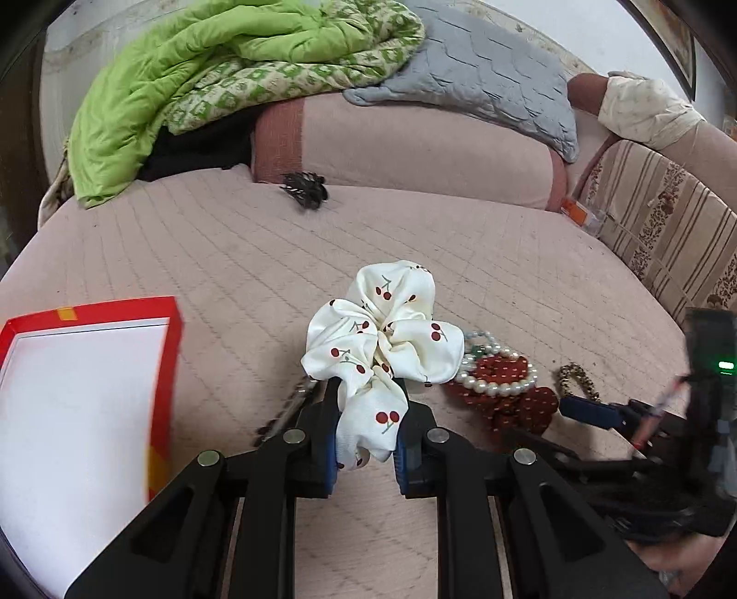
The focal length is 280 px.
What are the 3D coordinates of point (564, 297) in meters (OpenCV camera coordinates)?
(0.279, -0.015, 0.328)

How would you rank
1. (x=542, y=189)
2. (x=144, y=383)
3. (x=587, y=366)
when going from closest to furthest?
(x=144, y=383) → (x=587, y=366) → (x=542, y=189)

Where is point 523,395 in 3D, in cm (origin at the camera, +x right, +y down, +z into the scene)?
(11.4, 6.2, 17.5)

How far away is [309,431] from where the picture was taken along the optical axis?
84mm

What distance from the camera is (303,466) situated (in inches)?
2.83

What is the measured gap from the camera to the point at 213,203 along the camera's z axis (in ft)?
1.23

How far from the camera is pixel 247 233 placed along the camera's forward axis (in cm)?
32.3

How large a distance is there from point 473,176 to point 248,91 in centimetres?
49.7

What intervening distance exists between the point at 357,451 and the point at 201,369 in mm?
152

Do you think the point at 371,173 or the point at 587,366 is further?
the point at 371,173

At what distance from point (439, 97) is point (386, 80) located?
11.5 centimetres

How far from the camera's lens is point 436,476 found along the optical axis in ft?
0.22

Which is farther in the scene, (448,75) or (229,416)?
(448,75)

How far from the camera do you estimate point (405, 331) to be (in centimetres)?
11.8

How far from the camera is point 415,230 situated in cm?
38.3

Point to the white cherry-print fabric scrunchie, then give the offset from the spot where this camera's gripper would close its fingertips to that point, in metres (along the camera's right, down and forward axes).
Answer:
[383,341], offset (0.007, -0.021, -0.015)

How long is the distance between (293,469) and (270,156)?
54.5cm

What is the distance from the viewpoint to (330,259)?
0.30 meters
